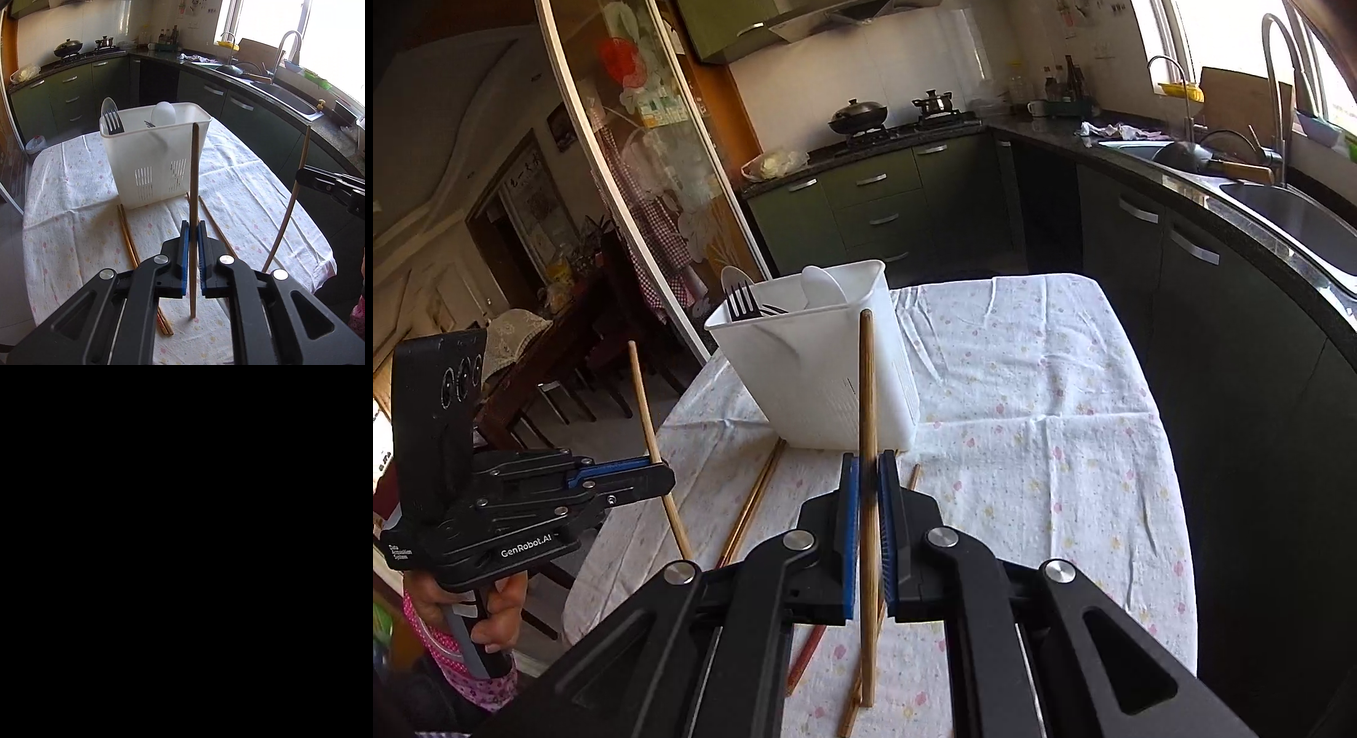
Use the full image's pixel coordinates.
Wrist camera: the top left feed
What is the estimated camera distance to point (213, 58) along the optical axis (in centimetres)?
121.9

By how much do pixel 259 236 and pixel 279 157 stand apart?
0.507 m

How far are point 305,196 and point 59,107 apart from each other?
2.037 metres

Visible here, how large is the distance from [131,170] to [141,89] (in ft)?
4.913

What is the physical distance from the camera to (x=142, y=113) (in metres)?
0.230

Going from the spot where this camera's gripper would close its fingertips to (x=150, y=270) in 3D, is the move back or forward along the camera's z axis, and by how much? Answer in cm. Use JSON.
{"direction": "back", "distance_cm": 5.8}

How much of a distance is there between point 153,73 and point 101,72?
0.636 metres

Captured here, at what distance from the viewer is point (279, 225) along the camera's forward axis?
29.9 centimetres

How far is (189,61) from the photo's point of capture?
96.7 centimetres

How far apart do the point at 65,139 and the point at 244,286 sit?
2.048 m

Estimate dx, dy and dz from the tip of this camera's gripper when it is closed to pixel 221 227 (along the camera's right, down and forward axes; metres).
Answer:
(0.060, 0.044, 0.160)

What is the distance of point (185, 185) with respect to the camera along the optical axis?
0.306 meters

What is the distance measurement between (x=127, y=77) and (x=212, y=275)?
196.2 centimetres

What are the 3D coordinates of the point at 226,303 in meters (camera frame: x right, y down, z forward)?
(0.062, 0.177, 0.202)

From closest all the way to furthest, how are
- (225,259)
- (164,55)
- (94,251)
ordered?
(225,259) → (94,251) → (164,55)

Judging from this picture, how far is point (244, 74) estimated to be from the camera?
81.4 centimetres

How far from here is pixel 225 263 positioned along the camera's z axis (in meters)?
0.075

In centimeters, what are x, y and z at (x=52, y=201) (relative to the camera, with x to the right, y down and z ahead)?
(-27.0, 3.8, 28.1)

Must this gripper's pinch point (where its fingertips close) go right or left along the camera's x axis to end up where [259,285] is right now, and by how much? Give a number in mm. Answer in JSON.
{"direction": "right", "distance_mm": 28}

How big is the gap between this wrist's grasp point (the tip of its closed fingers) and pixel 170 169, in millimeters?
141

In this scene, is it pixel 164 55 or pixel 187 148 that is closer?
pixel 187 148

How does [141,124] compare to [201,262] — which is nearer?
[201,262]

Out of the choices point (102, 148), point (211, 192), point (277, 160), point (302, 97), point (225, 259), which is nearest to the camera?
point (225, 259)

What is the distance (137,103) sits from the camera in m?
1.599

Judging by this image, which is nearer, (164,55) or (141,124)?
(141,124)

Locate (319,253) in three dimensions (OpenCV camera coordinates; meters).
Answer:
(0.286, 0.151, 0.256)

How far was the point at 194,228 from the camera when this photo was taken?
0.376ft
